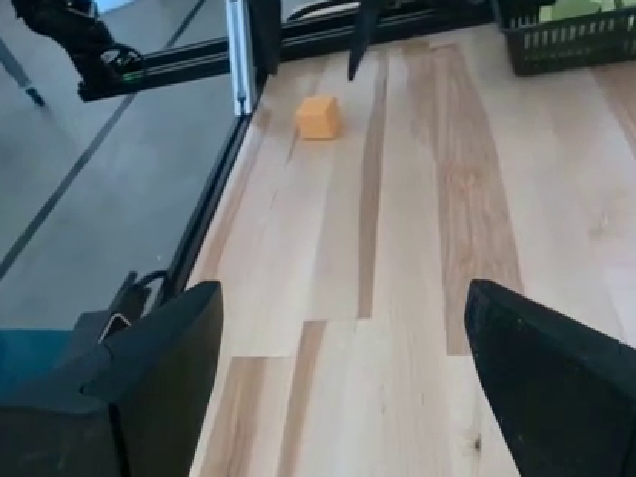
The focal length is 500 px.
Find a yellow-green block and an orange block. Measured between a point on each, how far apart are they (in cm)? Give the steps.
Yellow-green block: pixel (578, 0), depth: about 42.7 cm
Orange block: pixel (318, 117), depth: about 44.3 cm
Offset in the image plane: about 24.6 cm
Depth offset = 44.3 - 42.7 = 1.6 cm
Total distance = sqrt(offset in the image plane^2 + depth offset^2) = sqrt(24.6^2 + 1.6^2) = 24.7 cm
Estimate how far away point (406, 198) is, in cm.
37.4
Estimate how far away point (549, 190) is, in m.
0.34
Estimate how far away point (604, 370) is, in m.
0.07
